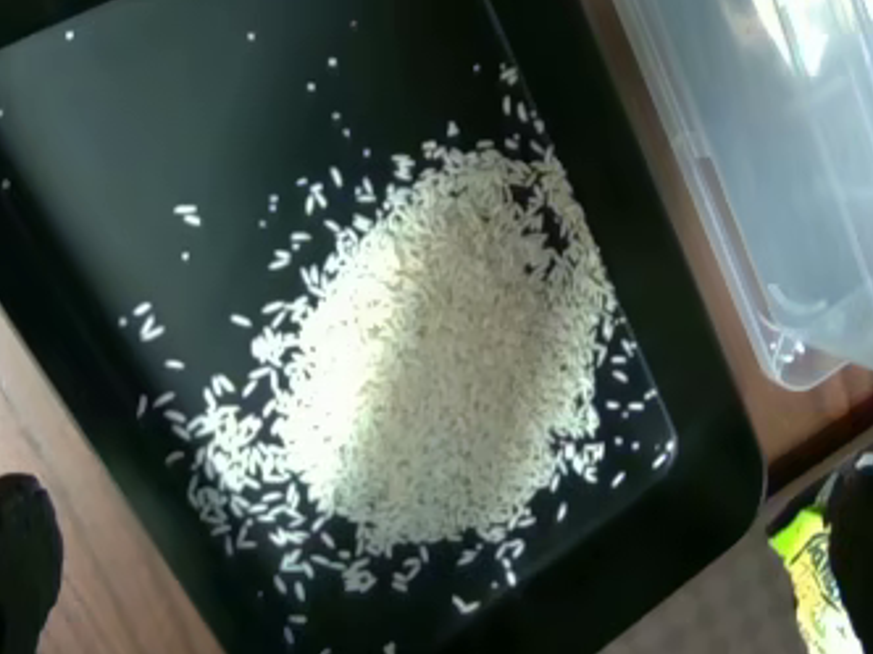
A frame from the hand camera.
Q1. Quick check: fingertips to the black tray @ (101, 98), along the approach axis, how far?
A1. roughly 17.1 centimetres

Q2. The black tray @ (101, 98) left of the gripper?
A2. yes

